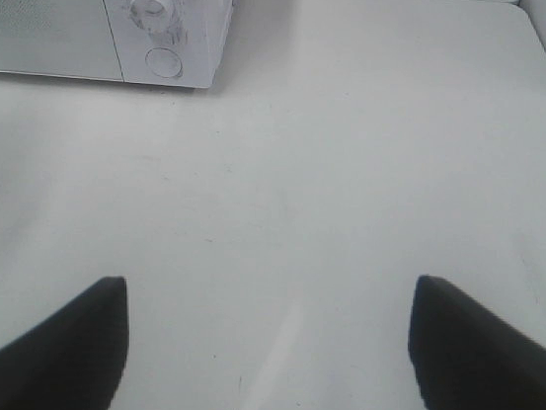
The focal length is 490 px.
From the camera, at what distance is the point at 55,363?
8.2 cm

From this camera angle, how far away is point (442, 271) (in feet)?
1.344

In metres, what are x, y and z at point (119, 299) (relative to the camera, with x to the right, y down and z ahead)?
(-0.035, 0.021, 0.113)

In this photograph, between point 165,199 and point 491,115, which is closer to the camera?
point 165,199

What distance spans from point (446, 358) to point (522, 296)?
0.339 meters

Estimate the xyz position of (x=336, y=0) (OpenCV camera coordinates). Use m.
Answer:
(0.085, -0.277, 0.659)

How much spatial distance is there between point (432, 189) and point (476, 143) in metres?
0.084

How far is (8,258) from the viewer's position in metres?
0.406

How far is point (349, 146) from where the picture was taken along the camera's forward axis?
1.614 ft

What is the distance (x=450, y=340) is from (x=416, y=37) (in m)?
0.581

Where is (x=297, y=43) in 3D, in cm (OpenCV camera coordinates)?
(3.0, -19.7, 59.5)

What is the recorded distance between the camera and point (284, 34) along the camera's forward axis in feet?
1.993

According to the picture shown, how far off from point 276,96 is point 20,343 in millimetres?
474

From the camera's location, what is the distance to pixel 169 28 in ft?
1.506

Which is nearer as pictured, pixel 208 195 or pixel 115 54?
pixel 208 195

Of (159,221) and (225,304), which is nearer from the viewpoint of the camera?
(225,304)

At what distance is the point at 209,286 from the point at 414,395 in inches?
6.63

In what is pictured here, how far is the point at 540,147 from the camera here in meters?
0.501

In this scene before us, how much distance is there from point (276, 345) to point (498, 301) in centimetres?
17.8

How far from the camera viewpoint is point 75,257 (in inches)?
16.05

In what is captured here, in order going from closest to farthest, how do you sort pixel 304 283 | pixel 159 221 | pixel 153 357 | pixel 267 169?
pixel 153 357 → pixel 304 283 → pixel 159 221 → pixel 267 169

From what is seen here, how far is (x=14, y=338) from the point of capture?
0.367 m

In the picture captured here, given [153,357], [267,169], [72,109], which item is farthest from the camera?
[72,109]
